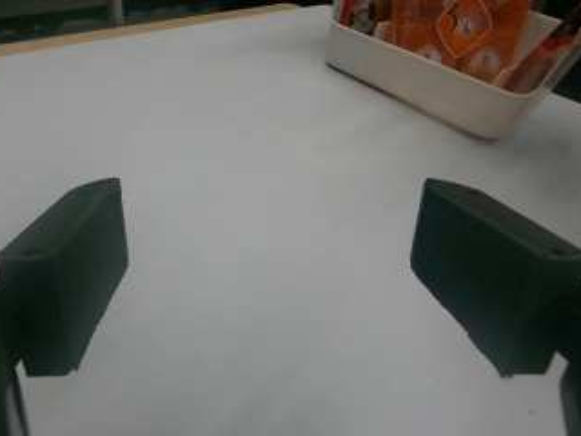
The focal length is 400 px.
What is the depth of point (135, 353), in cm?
18.1
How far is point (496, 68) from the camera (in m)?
0.42
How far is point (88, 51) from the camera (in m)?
0.41
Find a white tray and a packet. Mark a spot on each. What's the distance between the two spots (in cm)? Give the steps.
White tray: at (472, 104), depth ≈ 36.6 cm
Packet: at (462, 31), depth ≈ 39.9 cm
Gap in the image plane ≈ 8.4 cm
Depth gap = 39.9 − 36.6 = 3.3 cm
Straight-line distance = √(gap in the image plane² + depth gap²) = √(8.4² + 3.3²) = 9.0 cm
